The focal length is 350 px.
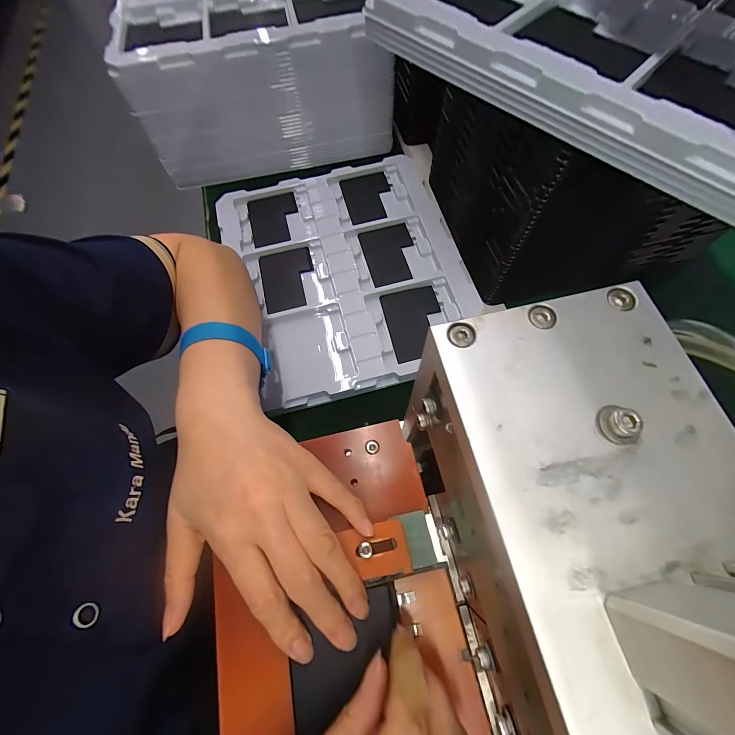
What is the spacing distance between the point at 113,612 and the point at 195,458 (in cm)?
9.4

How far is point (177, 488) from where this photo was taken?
0.665 ft

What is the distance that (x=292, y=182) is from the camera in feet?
1.541

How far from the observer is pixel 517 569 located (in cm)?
9.3

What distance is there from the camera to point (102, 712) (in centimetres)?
17.8

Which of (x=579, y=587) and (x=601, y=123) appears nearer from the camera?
(x=579, y=587)

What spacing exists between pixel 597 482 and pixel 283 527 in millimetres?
149

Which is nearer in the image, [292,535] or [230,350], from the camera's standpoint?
[292,535]

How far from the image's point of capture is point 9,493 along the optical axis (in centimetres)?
15.6

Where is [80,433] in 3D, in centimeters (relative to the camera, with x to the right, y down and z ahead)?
(-16.8, 3.8, 20.2)

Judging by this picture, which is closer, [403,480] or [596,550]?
[596,550]

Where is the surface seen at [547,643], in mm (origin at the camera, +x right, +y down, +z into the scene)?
(45, 69, 86)

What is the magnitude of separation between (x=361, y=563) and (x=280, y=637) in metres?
0.055

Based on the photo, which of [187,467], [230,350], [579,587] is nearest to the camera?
[579,587]

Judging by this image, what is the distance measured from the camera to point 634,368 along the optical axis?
11.3cm

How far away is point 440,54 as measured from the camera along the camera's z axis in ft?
0.868

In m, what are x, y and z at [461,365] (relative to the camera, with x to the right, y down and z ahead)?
(0.031, -0.001, 0.115)

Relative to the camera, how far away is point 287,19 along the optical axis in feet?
1.254

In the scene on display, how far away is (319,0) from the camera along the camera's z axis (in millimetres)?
400

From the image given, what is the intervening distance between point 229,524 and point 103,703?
4.38 inches

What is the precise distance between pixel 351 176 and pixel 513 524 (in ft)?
1.636

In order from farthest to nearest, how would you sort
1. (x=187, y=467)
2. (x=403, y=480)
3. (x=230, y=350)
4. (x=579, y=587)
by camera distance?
(x=230, y=350) > (x=403, y=480) > (x=187, y=467) > (x=579, y=587)
